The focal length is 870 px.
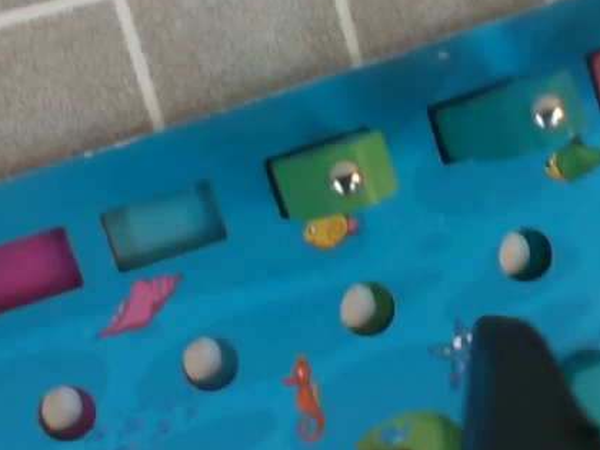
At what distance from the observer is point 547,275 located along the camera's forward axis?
0.697 ft

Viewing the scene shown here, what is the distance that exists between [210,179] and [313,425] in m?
0.064

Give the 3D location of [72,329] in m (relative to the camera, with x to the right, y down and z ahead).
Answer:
(-0.052, 0.024, 0.201)

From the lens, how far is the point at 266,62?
207 mm

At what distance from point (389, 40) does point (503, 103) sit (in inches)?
1.66

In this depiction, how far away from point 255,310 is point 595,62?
100 mm

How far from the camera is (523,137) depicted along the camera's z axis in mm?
175

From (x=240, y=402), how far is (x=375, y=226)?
53 mm

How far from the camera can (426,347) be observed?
0.212 meters

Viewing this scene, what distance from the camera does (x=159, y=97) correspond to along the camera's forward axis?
20.6 cm

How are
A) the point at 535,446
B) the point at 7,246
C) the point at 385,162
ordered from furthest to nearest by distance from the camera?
1. the point at 7,246
2. the point at 385,162
3. the point at 535,446

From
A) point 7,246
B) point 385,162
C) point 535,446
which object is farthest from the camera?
point 7,246

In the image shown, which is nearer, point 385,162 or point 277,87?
point 385,162

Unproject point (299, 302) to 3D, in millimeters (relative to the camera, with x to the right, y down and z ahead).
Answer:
(0, 18, 207)

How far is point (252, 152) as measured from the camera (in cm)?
20.0

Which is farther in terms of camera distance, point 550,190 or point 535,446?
point 550,190

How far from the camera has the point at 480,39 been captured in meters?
0.202

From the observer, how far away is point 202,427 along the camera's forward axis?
0.685ft

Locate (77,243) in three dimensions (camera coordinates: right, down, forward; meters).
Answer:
(-0.050, 0.004, 0.198)

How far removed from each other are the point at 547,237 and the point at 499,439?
0.141 m

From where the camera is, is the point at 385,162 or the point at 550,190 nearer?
the point at 385,162

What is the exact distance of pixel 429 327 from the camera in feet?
0.693

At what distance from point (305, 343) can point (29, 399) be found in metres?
0.064
